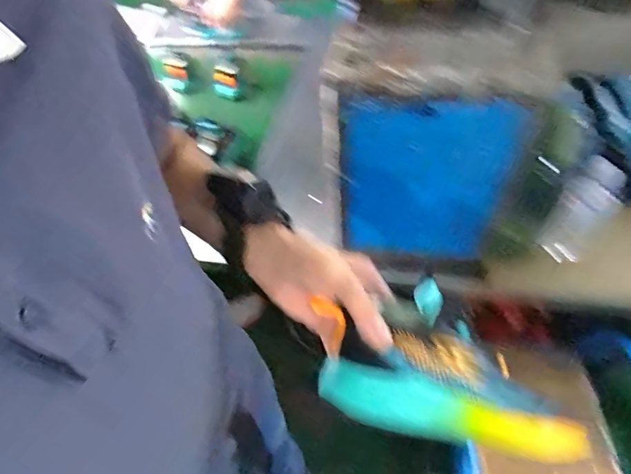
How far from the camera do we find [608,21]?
60.6 cm

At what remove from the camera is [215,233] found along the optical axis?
39.5cm

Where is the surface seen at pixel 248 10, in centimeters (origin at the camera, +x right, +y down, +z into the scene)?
(-26.1, -87.6, 159.0)

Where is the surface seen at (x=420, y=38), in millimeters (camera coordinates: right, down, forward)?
(165, -312, 646)

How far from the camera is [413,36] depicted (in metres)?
0.651

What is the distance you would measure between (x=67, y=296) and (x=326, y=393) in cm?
20.8

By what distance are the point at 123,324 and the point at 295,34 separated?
1.508 m

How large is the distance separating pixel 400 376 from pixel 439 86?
0.408 metres

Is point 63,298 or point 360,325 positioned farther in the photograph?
point 360,325

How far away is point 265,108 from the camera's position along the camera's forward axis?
53.33 inches

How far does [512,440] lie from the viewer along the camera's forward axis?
299mm

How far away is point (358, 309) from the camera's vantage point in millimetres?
337

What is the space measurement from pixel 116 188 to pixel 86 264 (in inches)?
1.82

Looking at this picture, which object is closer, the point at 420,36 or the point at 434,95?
the point at 434,95

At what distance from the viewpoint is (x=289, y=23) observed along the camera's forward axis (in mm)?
1524

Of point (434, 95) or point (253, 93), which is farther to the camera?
point (253, 93)

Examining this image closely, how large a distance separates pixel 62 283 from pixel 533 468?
865 millimetres

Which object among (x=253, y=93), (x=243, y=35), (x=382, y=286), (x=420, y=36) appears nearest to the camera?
(x=382, y=286)

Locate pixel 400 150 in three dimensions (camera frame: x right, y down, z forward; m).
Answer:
(0.137, -0.139, 0.664)

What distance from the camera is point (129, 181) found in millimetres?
239

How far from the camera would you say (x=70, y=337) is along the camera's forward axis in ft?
0.640

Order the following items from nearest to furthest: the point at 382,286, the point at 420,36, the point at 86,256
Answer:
the point at 86,256 → the point at 382,286 → the point at 420,36

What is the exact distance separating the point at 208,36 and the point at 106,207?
5.098 feet
